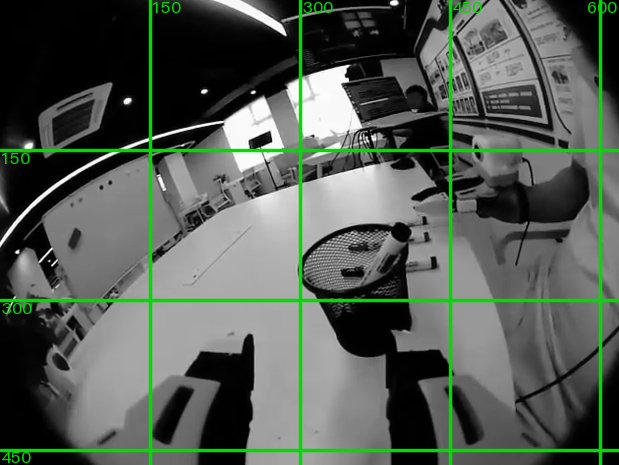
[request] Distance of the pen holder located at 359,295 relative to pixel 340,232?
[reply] 3.1 inches.
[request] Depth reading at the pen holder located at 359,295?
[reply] 5.3 inches.
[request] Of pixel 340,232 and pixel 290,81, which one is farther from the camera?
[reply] Pixel 290,81.
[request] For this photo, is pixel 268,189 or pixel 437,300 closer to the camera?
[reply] Pixel 437,300.
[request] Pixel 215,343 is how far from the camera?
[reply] 3.5 inches.
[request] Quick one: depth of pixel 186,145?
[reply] 216.8 inches.
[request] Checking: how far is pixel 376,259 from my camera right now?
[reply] 5.9 inches.
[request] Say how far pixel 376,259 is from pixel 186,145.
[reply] 288.7 inches.
